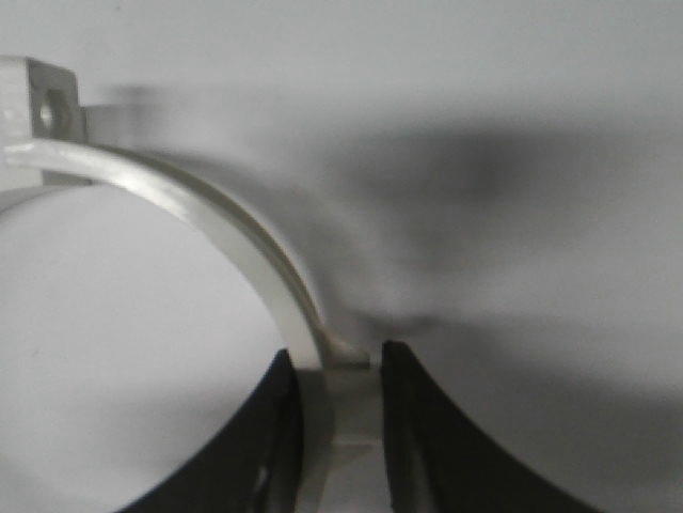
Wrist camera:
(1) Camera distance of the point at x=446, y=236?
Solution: 13.5 cm
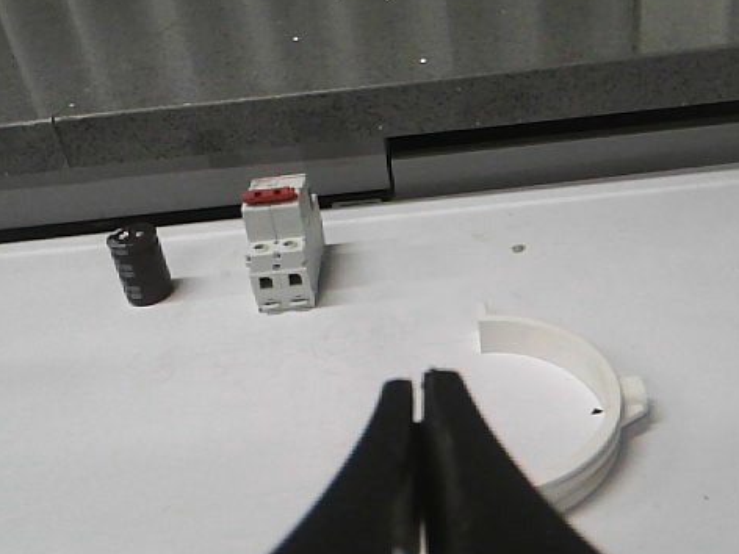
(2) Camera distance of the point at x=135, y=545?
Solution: 34.5 cm
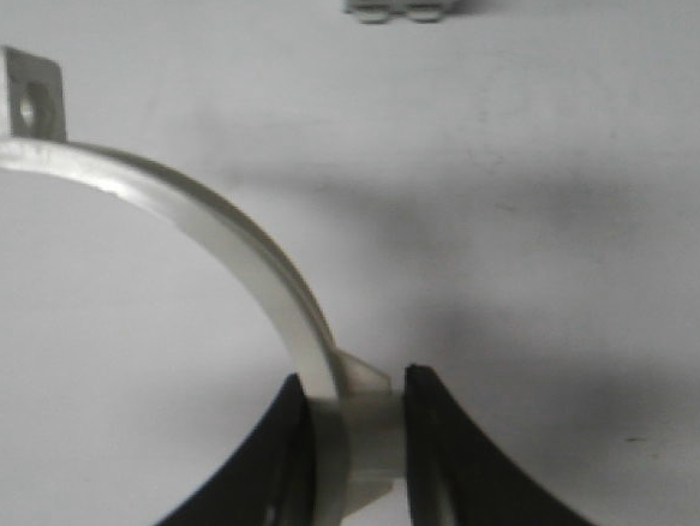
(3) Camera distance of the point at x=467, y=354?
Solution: 20.8 cm
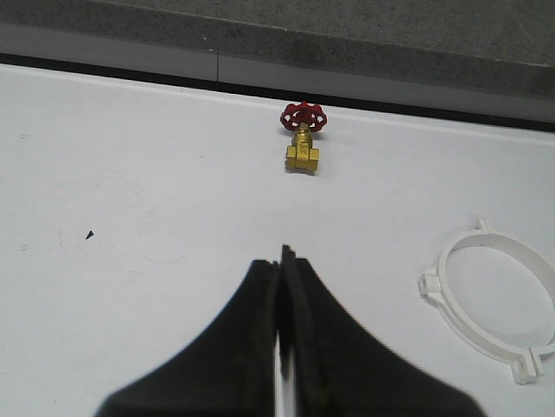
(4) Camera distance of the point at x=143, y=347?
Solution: 32.3 cm
